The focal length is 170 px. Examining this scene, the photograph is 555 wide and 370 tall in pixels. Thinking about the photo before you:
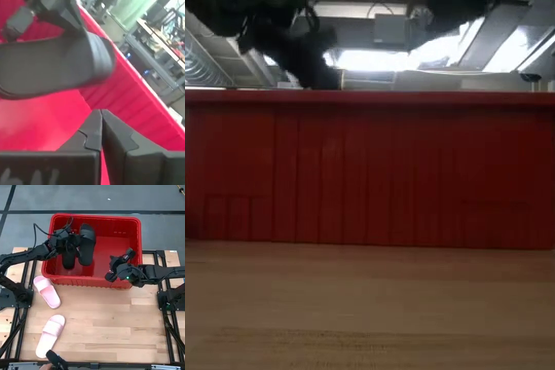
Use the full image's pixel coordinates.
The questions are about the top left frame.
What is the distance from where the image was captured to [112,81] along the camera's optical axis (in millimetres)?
490

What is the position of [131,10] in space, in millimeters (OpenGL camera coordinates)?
(1106, 2304, -4745)

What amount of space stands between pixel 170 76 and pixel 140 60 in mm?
567

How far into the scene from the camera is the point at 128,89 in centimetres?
46.3

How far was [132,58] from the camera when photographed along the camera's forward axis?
2.836 metres

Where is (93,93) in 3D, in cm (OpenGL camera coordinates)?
(0.2, -0.4, -54.8)

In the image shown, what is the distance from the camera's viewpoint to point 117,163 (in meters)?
0.072

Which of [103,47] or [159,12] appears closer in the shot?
[103,47]

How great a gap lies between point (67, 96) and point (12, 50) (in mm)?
336

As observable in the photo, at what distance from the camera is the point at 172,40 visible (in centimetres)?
294.8

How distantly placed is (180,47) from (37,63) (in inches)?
125.25

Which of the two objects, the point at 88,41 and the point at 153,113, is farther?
the point at 153,113

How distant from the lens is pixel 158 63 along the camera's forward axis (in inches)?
111.49

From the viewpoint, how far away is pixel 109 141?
0.269 ft

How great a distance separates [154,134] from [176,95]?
2941 millimetres

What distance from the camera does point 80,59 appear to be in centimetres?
29.2

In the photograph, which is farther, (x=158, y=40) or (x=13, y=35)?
(x=158, y=40)
